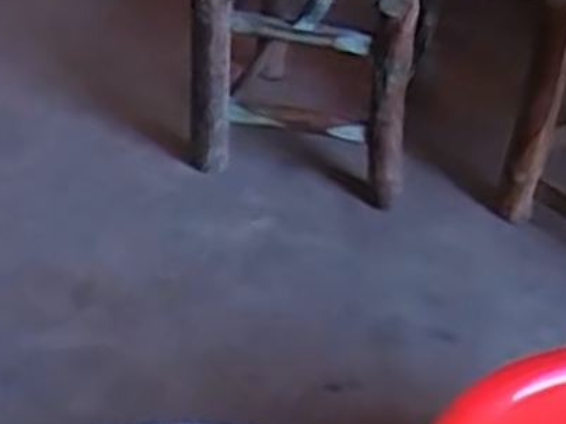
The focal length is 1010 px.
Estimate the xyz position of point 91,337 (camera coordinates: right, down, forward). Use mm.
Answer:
(-195, 127, 1056)

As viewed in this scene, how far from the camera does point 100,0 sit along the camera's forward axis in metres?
1.84

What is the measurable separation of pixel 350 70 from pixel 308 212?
12.26 inches

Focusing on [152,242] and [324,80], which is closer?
[152,242]

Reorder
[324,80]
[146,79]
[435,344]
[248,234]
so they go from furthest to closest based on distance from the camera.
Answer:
[146,79], [324,80], [248,234], [435,344]

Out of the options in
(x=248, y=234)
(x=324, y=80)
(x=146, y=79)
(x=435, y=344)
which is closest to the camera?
(x=435, y=344)

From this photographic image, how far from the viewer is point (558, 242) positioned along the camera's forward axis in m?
1.25

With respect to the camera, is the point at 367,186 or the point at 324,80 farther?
the point at 324,80

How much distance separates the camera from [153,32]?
1749 millimetres

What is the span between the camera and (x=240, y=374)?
3.413 ft

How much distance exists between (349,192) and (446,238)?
14.6 centimetres

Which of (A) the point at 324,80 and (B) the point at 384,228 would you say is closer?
(B) the point at 384,228

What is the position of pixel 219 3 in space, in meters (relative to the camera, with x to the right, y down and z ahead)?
(-0.075, -0.244, 1.165)

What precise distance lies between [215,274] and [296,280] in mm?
92

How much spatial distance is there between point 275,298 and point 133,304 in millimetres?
155

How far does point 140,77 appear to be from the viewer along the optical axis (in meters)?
1.74

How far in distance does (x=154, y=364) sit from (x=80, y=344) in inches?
3.12

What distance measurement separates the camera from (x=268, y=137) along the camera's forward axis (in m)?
1.35

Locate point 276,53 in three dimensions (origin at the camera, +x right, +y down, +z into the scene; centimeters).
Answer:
(-1.0, -23.6, 148.9)

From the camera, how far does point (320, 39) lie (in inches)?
47.06

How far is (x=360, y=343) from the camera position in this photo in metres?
1.08

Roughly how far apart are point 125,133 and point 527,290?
0.59 m

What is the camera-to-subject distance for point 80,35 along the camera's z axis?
1.83m
